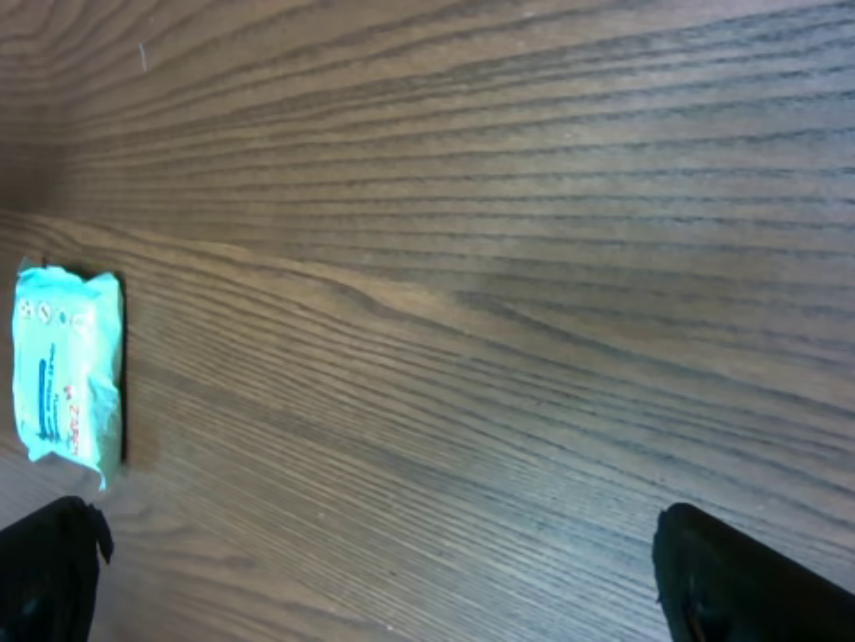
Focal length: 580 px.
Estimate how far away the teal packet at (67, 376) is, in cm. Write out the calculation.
True span: about 10.6 cm
Opposite edges: (67, 273), (67, 459)
Span in the image = 459 - 273 = 186 px
Distance from the camera = focal length * true span / span in the image = 580 * 10.6 / 186 = 33.1 cm
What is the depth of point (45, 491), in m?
0.404
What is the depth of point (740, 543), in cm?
7.6
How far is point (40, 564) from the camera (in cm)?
7.9
